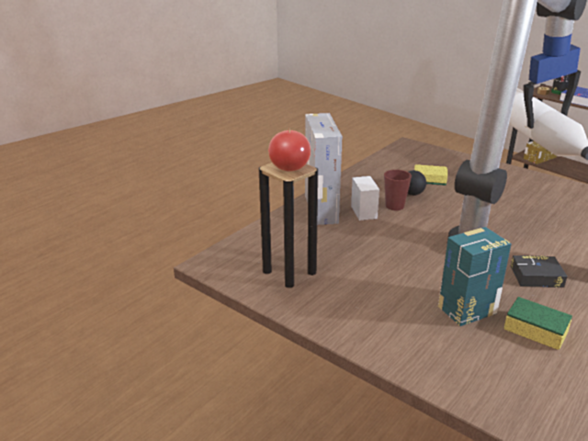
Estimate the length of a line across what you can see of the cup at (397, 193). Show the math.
True size ~ 10.3 cm
Opposite edges: (397, 169), (397, 209)
Size in the image = 209 - 169 = 40 px
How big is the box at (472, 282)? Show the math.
True size ~ 17.7 cm
Opposite edges: (466, 324), (481, 228)
Size in the image = sqrt((481 - 466)**2 + (324 - 228)**2) = 97 px
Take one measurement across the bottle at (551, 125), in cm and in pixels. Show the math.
True size ~ 8.7 cm
Opposite edges: (540, 145), (559, 112)
Size in the image = sqrt((559 - 540)**2 + (145 - 112)**2) = 38 px
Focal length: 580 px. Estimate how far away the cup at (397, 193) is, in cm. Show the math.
Distance = focal length * true size / size in the image = 580 * 10.3 / 40 = 149.3 cm
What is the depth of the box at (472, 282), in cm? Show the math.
Distance = focal length * true size / size in the image = 580 * 17.7 / 97 = 105.8 cm
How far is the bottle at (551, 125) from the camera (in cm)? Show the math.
Distance = focal length * true size / size in the image = 580 * 8.7 / 38 = 132.8 cm
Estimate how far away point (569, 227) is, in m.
1.372
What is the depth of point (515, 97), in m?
1.497
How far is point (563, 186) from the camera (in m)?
1.562
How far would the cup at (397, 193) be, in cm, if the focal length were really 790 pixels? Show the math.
Distance = focal length * true size / size in the image = 790 * 10.3 / 40 = 203.4 cm
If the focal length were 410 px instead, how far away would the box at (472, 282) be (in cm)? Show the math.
Distance = focal length * true size / size in the image = 410 * 17.7 / 97 = 74.8 cm
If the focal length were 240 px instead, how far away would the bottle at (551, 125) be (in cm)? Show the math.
Distance = focal length * true size / size in the image = 240 * 8.7 / 38 = 54.9 cm
